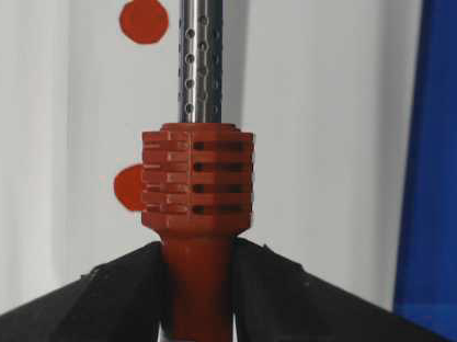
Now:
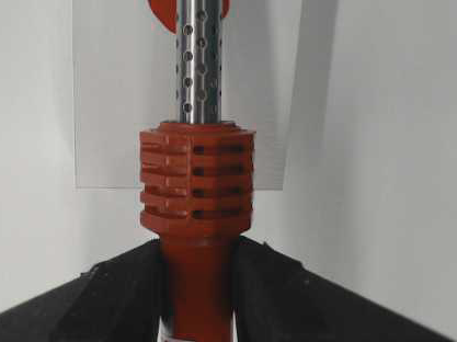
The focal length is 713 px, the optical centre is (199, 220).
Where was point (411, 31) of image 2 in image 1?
[295, 176]
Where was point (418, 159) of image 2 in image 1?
[308, 263]
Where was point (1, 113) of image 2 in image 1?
[13, 234]
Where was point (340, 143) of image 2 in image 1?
hidden
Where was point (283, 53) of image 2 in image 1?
hidden
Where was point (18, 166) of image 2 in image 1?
[23, 271]
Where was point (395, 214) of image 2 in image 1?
hidden
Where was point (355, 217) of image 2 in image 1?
hidden
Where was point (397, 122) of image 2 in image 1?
[291, 237]
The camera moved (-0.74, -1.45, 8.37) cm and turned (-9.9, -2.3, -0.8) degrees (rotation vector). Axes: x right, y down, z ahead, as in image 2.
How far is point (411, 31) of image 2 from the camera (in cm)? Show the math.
Match in image 1: (295, 176)
Lens distortion: small
With the camera's turn undone = (295, 176) rotated by (9.9, 2.3, 0.8) degrees = (329, 51)
Parallax in x = 329 - 411 = -82 px
Pixels from centre = 329 - 199 = 130 px
Depth = (focal length × move right - pixels from centre × move ahead) / parallax = (713 × (-0.74) - 130 × 8.37) / (-82) = (-527.62 - 1088.1) / (-82) = -1615.72 / (-82) = 19.7 cm
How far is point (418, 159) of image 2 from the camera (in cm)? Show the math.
Match in image 1: (308, 263)
Lens distortion: small
With the camera's turn undone = (308, 263) rotated by (9.9, 2.3, 0.8) degrees = (338, 141)
Parallax in x = 338 - 418 = -80 px
Pixels from centre = 338 - 199 = 139 px
Depth = (focal length × move right - pixels from centre × move ahead) / parallax = (713 × (-0.74) - 139 × 8.37) / (-80) = (-527.62 - 1163.43) / (-80) = -1691.05 / (-80) = 21.1 cm
